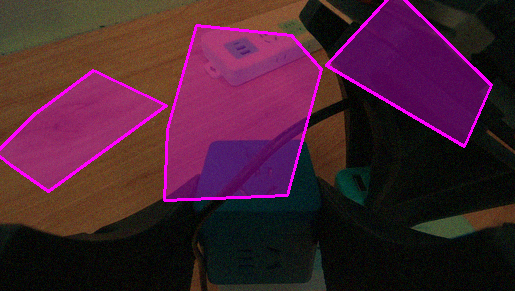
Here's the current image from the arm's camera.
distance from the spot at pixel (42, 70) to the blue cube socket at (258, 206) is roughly 14 inches
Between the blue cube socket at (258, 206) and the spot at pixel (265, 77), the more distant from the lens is the spot at pixel (265, 77).
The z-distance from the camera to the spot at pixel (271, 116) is 12 inches.
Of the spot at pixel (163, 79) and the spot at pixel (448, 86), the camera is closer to the spot at pixel (448, 86).
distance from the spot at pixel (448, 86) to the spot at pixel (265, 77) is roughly 11 inches
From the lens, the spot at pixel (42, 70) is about 13 inches away.
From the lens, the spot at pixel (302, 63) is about 14 inches away.
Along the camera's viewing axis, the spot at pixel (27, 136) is 11 inches out.
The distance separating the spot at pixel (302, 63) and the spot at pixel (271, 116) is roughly 4 inches.
